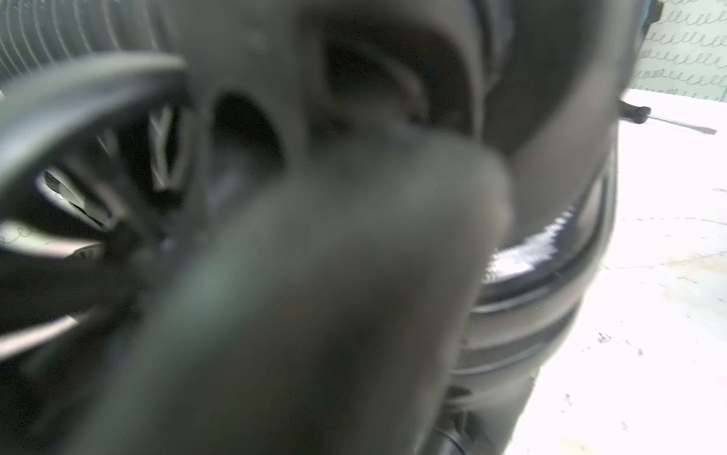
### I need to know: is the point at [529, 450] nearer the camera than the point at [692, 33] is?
Yep

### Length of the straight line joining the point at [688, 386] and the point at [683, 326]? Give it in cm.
4.4

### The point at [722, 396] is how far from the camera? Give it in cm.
16.2

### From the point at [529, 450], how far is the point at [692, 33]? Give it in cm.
68.6

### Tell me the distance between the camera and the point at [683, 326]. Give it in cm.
19.5

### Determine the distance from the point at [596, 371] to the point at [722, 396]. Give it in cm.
6.0

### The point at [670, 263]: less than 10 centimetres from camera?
Nope

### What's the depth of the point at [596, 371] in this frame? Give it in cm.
18.4

